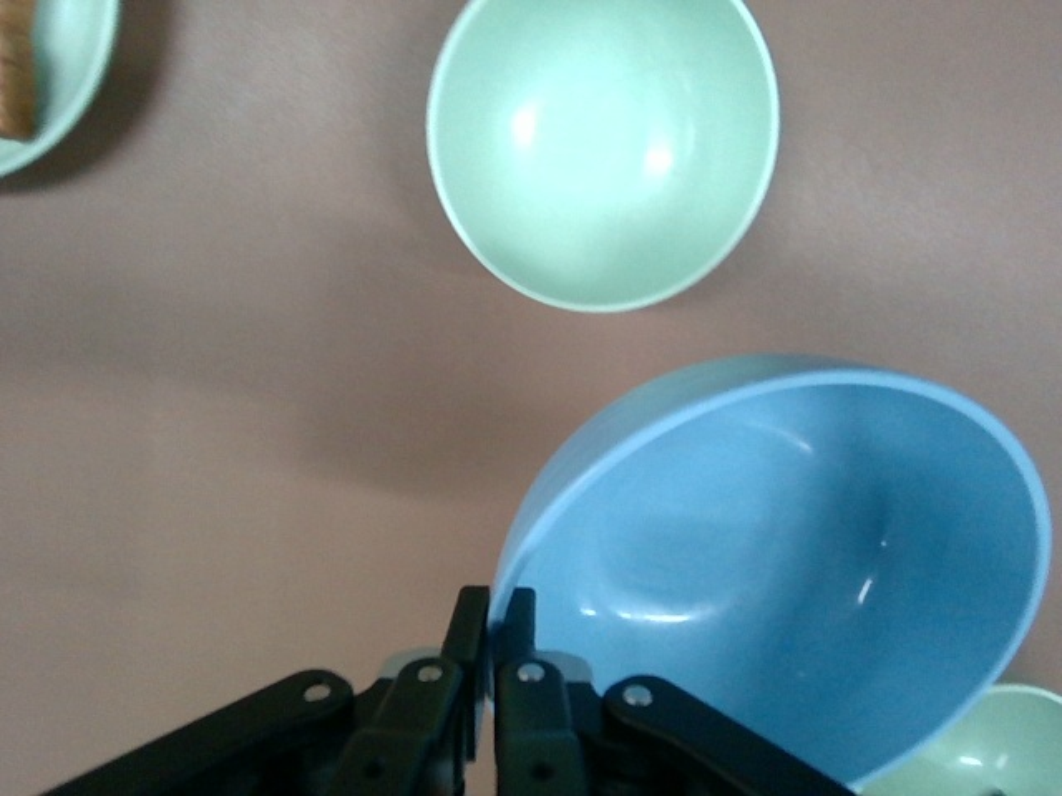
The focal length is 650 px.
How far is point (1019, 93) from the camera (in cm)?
29.5
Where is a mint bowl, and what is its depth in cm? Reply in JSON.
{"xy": [603, 150], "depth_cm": 28.9}
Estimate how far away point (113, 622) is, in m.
0.38
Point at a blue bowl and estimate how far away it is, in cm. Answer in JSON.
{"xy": [780, 546], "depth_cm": 19.6}
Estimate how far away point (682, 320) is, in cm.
32.8
